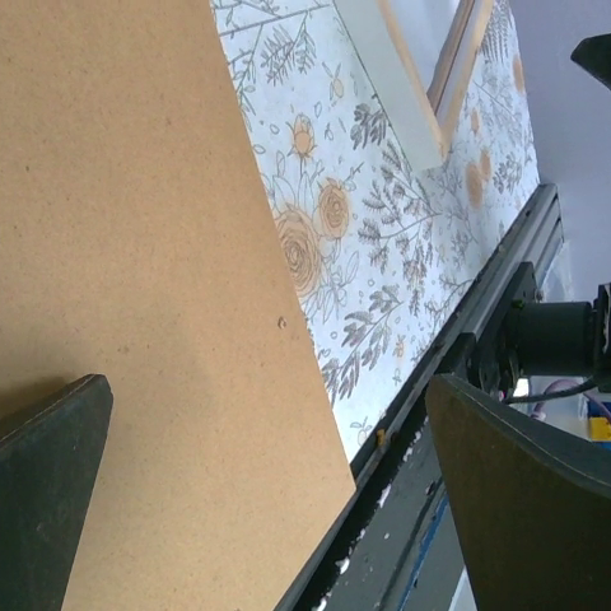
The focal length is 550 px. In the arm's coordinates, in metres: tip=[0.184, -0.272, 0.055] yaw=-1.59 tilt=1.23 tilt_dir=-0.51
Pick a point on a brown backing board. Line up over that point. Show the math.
Brown backing board: at (4, 219)
Going straight down, the gripper lands at: (160, 378)
Gap right in the image ≈ -0.054 m
Gap up in the image ≈ 0.041 m
Image right, in the arm's axes = (cos(yaw), sin(yaw)) = (cos(-1.59), sin(-1.59)) = (-0.019, -1.000)
Image up, in the arm's axes = (-sin(yaw), cos(yaw)) = (1.000, -0.019)
Move = gap right × image right + gap up × image up = -0.054 × (-0.019, -1.000) + 0.041 × (1.000, -0.019) = (0.042, 0.053) m
Target = tip + move = (0.184, -0.272) + (0.042, 0.053) = (0.226, -0.219) m
Distance to move = √(0.042² + 0.053²) = 0.068 m
Lined up before moving (within 0.02 m)? 0.068 ≥ 0.02, so no
